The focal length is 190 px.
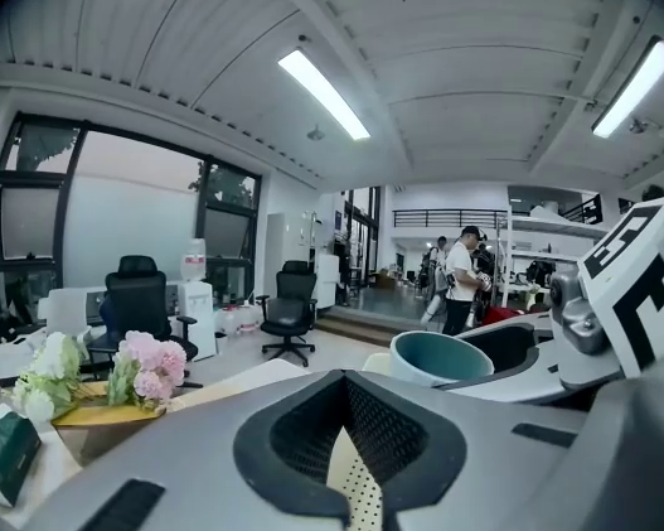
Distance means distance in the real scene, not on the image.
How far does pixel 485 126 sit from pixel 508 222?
1218mm

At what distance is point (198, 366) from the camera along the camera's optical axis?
158.2 centimetres

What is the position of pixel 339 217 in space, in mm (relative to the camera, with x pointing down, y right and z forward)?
(-1181, 180, 4626)

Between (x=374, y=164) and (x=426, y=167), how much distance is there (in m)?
0.873

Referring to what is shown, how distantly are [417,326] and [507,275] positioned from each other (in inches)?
57.39

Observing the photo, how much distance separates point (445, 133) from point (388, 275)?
3564 millimetres

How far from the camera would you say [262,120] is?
2.082 metres

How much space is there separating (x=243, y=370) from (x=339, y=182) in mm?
3476

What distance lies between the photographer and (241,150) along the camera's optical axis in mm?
2362

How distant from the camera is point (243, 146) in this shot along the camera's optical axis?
2.352 metres

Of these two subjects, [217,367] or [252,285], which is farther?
[252,285]

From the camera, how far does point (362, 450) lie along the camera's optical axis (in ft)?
0.230

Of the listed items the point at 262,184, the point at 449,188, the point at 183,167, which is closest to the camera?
the point at 183,167

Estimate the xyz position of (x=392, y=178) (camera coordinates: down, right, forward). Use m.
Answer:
(-1.524, 1.033, 3.082)

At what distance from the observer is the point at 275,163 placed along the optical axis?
2853mm

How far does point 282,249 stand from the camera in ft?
8.739

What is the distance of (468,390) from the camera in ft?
0.246

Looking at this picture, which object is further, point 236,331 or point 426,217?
point 426,217

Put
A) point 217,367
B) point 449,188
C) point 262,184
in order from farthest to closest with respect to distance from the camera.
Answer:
point 449,188 → point 262,184 → point 217,367

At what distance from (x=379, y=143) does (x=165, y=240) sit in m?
3.136

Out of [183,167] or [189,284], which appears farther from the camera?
[183,167]

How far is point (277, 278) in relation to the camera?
7.530 ft

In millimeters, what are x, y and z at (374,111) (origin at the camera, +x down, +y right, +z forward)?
(-1634, 431, 1701)
